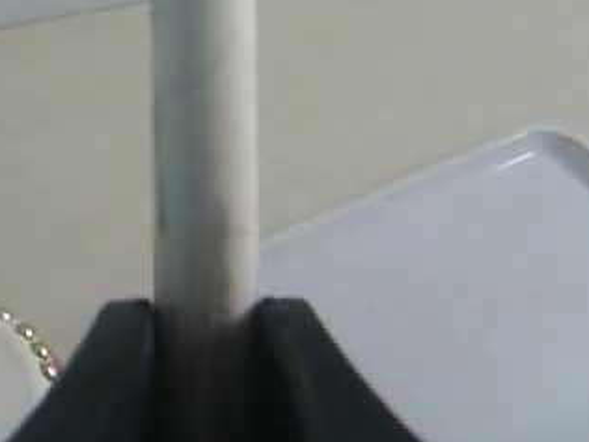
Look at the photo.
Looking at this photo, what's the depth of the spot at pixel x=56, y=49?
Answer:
~614 millimeters
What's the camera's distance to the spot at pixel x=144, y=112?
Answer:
~584 millimeters
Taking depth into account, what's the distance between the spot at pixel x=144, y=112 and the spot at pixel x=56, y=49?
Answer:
~88 millimeters
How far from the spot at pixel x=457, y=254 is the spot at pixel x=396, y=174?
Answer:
~65 millimeters
